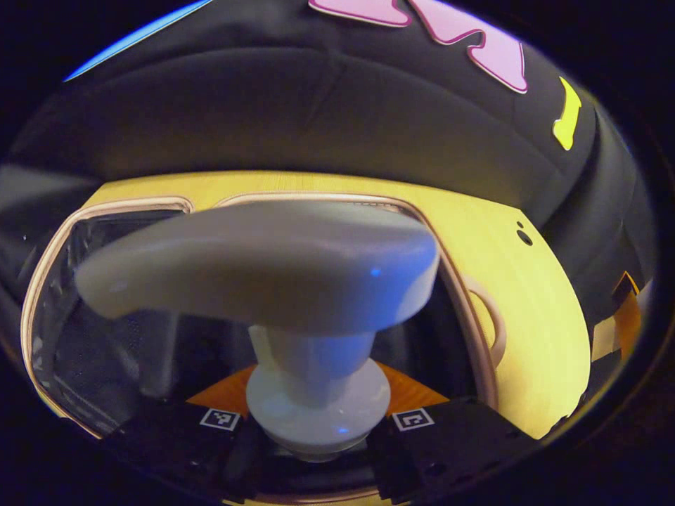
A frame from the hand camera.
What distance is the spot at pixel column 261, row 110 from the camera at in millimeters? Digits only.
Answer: 220
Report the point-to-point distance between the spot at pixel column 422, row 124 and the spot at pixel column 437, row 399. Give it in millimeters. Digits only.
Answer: 351
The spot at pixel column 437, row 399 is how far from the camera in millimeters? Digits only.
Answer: 73
